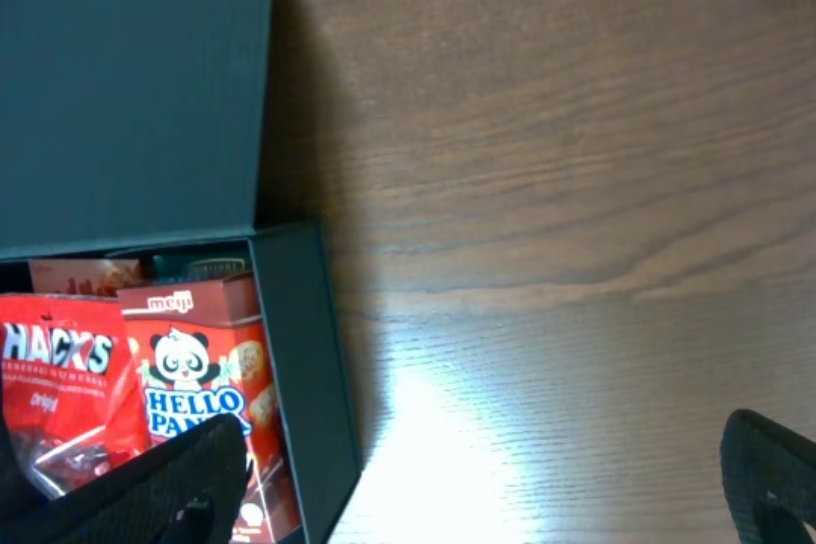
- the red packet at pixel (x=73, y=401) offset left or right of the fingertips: Left 23 centimetres.
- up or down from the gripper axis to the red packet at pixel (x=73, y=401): Down.
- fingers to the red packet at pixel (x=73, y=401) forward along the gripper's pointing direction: 15 centimetres.
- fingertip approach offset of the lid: 21 centimetres.
